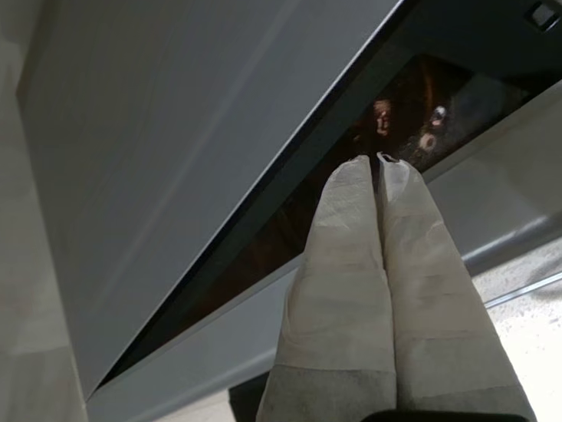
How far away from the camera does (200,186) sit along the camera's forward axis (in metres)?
0.241

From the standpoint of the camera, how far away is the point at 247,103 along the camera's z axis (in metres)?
0.212

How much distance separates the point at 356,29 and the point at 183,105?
0.116 meters

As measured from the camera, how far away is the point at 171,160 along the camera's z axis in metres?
0.266

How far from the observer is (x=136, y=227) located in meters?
0.303

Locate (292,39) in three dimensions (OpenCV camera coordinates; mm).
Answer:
(5, -66, 190)

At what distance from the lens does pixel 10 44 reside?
505 mm

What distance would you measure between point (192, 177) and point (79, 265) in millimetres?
188

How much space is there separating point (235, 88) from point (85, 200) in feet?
0.661

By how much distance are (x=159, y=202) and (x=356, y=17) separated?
157mm

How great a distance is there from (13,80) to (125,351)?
0.351 metres

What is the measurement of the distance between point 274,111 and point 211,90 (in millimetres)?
48

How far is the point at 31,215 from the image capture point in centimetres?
71.3

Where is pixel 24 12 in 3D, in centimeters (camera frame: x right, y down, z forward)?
(-24.0, -18.6, 48.4)

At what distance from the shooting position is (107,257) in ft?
1.121

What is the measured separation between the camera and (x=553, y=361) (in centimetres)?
37.6

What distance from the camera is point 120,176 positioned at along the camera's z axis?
1.041 ft

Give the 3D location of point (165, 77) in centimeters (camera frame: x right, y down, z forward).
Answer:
(-6.1, -7.2, 27.0)
